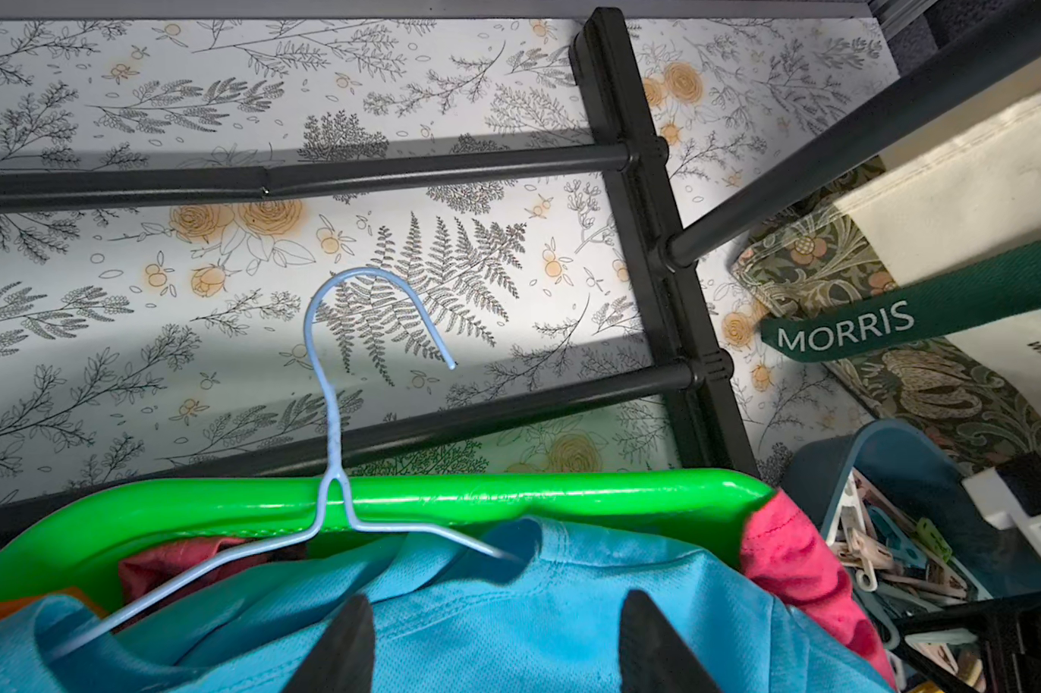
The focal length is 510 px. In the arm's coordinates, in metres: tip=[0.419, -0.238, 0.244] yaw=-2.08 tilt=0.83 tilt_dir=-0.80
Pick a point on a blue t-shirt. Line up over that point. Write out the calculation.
Blue t-shirt: pixel (763, 660)
Spot straight below the gripper: (395, 549)
Gap right in the picture ≈ 0.154 m
Gap up in the picture ≈ -0.042 m
Picture right, in the arm's axes = (cos(yaw), sin(yaw)) = (cos(-2.08), sin(-2.08)) = (-0.487, -0.873)
Picture up, in the arm's axes = (-sin(yaw), cos(yaw)) = (0.873, -0.487)
Move = gap right · picture right + gap up · picture up = 0.154 · (-0.487, -0.873) + (-0.042) · (0.873, -0.487) = (-0.112, -0.114) m
New position = tip + move = (0.419, -0.238) + (-0.112, -0.114) = (0.307, -0.352) m
Length of the move = √((-0.112)² + (-0.114)²) = 0.160 m
Already lined up (within 0.02 m)? 0.160 ≥ 0.02, so no
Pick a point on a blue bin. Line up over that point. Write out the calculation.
Blue bin: pixel (896, 447)
Spot straight below the gripper: (395, 549)
Gap right in the picture ≈ 0.354 m
Gap up in the picture ≈ 0.052 m
Picture right, in the arm's axes = (cos(yaw), sin(yaw)) = (cos(-2.08), sin(-2.08)) = (-0.487, -0.873)
Picture up, in the arm's axes = (-sin(yaw), cos(yaw)) = (0.873, -0.487)
Move = gap right · picture right + gap up · picture up = 0.354 · (-0.487, -0.873) + 0.052 · (0.873, -0.487) = (-0.127, -0.334) m
New position = tip + move = (0.419, -0.238) + (-0.127, -0.334) = (0.292, -0.572) m
Length of the move = √((-0.127)² + (-0.334)²) = 0.357 m
Already lined up (within 0.02 m)? 0.357 ≥ 0.02, so no
